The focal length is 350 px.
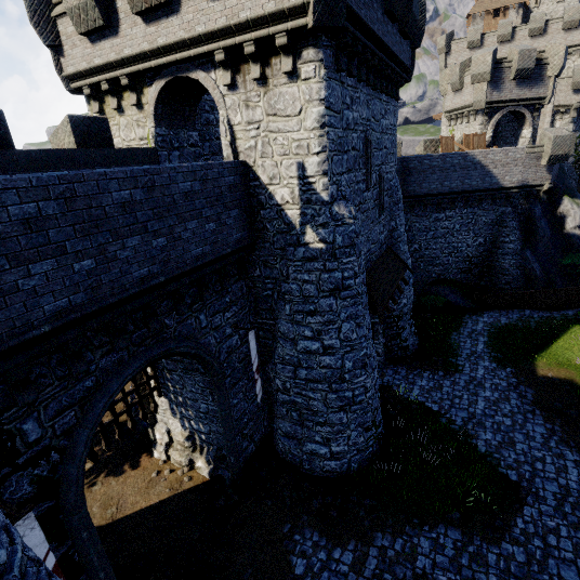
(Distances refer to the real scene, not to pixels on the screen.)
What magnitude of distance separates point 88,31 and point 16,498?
13.1 m

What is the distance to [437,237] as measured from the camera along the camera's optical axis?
2557cm

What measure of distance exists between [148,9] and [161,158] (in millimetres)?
4206

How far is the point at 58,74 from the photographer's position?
495 inches

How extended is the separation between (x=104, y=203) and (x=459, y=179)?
77.1ft

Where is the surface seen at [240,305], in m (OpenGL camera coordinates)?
(-1.73, -0.56, -12.29)

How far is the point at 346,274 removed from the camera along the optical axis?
10976 mm

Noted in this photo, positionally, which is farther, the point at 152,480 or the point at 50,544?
the point at 152,480

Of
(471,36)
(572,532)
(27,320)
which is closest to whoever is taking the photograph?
(27,320)

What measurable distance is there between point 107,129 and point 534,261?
2738 centimetres

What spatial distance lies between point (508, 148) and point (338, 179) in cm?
1927

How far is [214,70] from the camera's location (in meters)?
10.5

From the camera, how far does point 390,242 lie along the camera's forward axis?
17.9 meters

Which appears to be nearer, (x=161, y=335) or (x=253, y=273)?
(x=161, y=335)

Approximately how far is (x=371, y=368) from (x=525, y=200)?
21139 millimetres

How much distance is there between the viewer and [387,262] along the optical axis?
52.5 feet

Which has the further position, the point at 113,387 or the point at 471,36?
the point at 471,36

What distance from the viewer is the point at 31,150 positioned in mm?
8919

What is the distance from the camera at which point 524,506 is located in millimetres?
10827

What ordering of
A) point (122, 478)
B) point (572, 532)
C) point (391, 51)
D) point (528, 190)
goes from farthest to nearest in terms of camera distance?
point (528, 190) → point (122, 478) → point (391, 51) → point (572, 532)

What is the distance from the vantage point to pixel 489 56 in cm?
2454

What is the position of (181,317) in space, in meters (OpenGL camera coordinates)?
(-3.04, -0.78, -9.76)

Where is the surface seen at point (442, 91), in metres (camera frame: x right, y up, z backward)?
(13.41, 17.45, -30.38)
